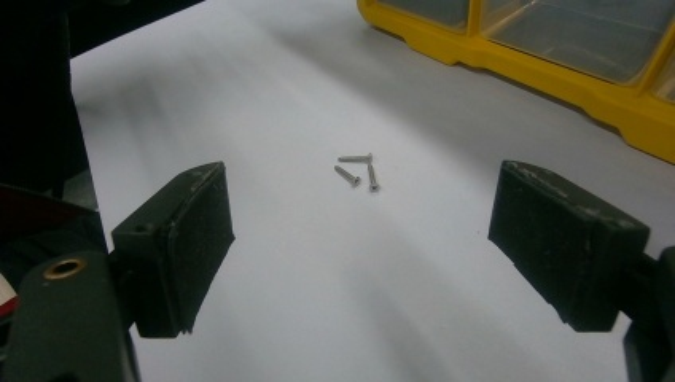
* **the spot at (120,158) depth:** 30.5 cm
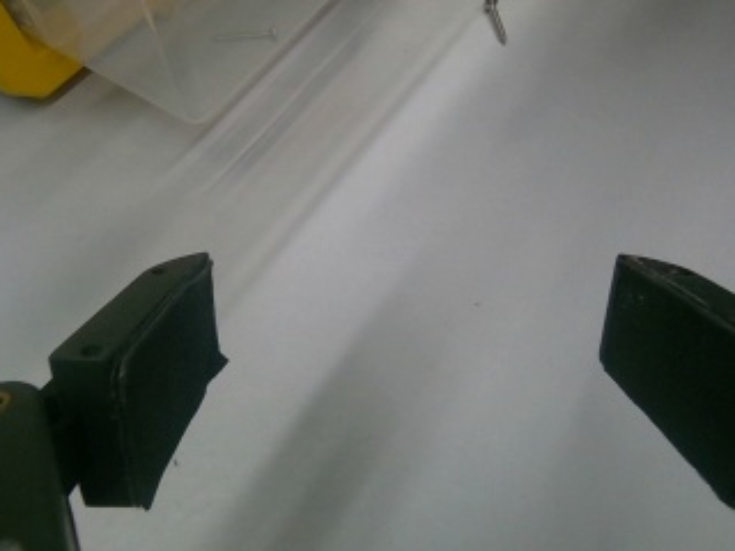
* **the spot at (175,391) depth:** 8.2 cm
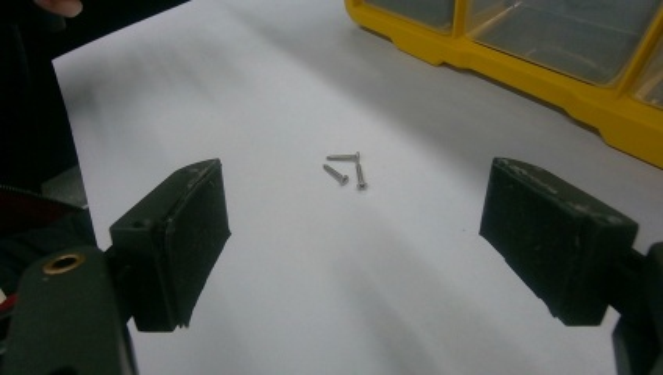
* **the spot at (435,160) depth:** 22.9 cm
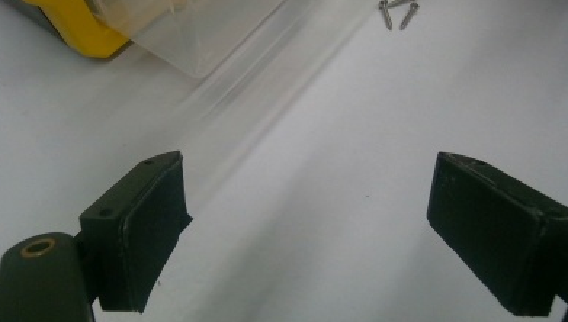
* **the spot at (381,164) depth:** 18.1 cm
